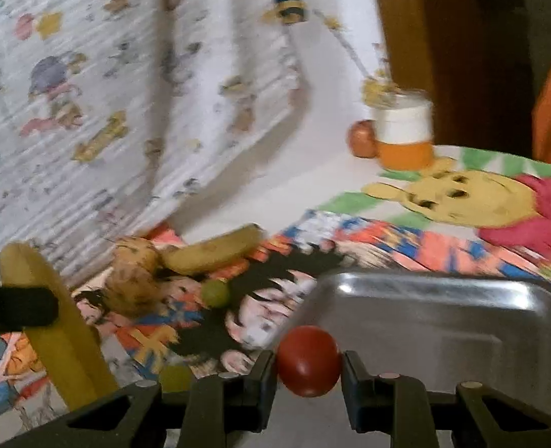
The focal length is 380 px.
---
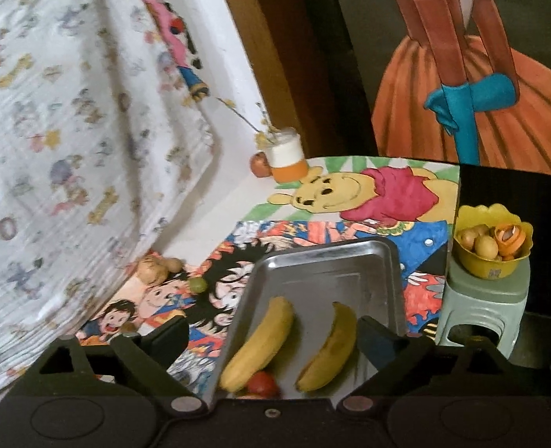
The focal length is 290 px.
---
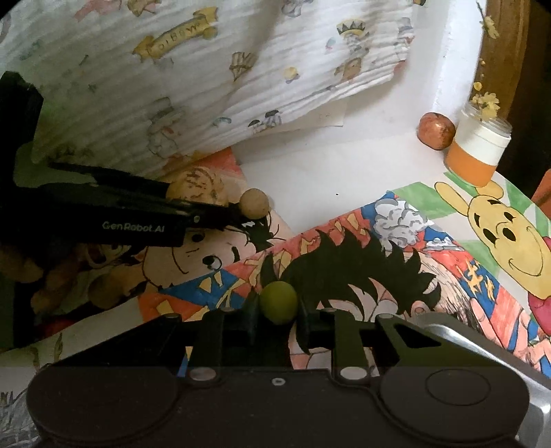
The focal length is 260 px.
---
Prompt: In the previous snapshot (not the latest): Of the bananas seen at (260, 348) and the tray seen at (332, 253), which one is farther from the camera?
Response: Of the tray seen at (332, 253) and the bananas seen at (260, 348), the camera is farther from the tray.

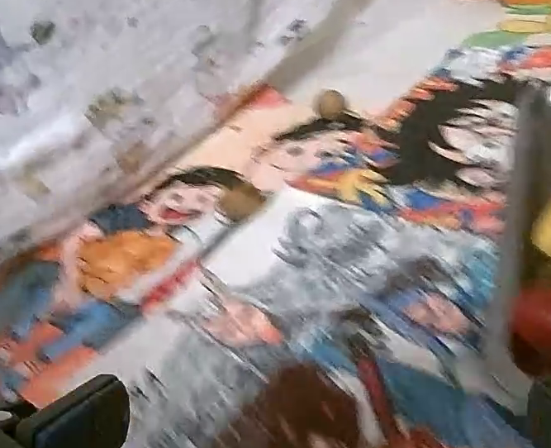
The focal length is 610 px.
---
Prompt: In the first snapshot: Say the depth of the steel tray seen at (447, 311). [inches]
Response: Looking through the camera, the steel tray seen at (447, 311) is about 9.7 inches away.

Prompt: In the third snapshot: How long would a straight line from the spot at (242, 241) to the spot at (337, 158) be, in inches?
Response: Measured in 3D, the distance from the spot at (242, 241) to the spot at (337, 158) is 6.7 inches.

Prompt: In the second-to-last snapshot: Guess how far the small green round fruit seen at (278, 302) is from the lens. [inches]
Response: Seen from the camera, the small green round fruit seen at (278, 302) lies at a depth of 5.2 inches.

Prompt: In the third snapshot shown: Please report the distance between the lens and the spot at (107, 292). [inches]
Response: The spot at (107, 292) lies at roughly 6.2 inches from the camera.

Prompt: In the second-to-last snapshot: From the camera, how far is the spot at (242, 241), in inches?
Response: The range from the camera to the spot at (242, 241) is 8.4 inches.

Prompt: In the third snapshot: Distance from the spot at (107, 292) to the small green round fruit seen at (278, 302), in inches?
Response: The small green round fruit seen at (278, 302) and the spot at (107, 292) sit about 5.0 inches from each other.

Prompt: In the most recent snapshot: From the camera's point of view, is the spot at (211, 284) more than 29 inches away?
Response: nope

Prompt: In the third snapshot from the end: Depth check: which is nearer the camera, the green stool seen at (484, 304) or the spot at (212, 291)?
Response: Of the green stool seen at (484, 304) and the spot at (212, 291), the one in front from the camera's view is the spot at (212, 291).

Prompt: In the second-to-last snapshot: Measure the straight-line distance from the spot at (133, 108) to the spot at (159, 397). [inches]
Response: From the spot at (133, 108) to the spot at (159, 397) it is 8.3 inches.

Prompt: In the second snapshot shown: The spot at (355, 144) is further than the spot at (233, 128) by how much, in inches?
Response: Along the optical axis, the spot at (355, 144) is offset behind the spot at (233, 128) by 6.4 inches.

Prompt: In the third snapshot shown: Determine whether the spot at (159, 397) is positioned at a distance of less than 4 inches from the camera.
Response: yep

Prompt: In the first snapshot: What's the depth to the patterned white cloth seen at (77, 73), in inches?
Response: From where the picture was taken, the patterned white cloth seen at (77, 73) is about 13.3 inches away.

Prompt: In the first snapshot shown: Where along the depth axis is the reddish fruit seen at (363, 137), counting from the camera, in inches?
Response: From where the picture was taken, the reddish fruit seen at (363, 137) is about 21.9 inches away.

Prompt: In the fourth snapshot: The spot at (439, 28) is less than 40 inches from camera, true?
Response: yep

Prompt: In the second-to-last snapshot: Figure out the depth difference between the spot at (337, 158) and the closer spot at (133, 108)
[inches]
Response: The camera's distance to the spot at (337, 158) is greater than its distance to the spot at (133, 108) by 5.3 inches.

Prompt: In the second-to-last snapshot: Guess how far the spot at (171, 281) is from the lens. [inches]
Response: The range from the camera to the spot at (171, 281) is 7.3 inches.

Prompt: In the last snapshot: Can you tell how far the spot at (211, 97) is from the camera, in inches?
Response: The spot at (211, 97) has a depth from the camera of 19.9 inches.

